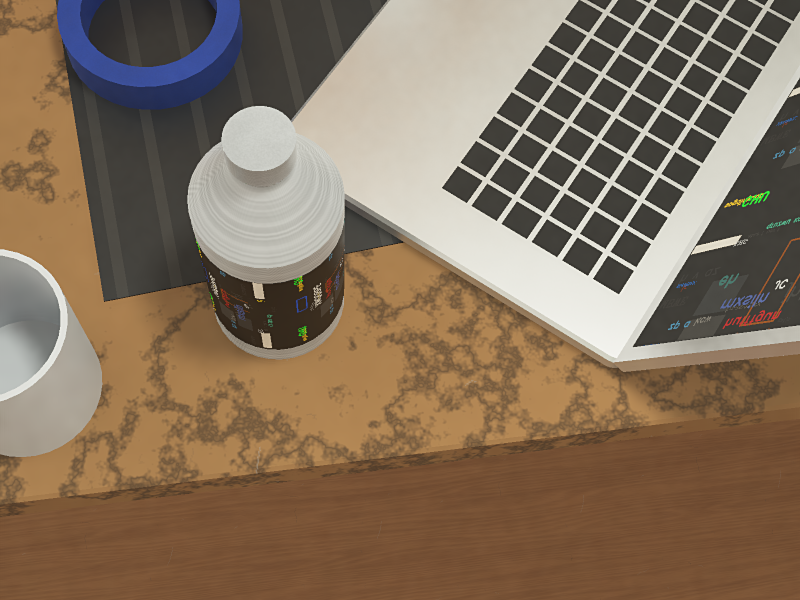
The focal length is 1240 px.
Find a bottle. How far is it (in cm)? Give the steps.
Position in the image: (270, 235)
Edge pixels: (194, 232), (344, 232)
Apparent size = 344 - 194 = 150 px
Real size ~ 6.7 cm
Distance from the camera = focal length * real size / apparent size = 1240 * 6.7 / 150 = 55.4 cm
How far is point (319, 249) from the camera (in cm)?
53.8
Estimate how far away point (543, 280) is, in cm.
65.3
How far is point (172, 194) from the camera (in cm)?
67.6
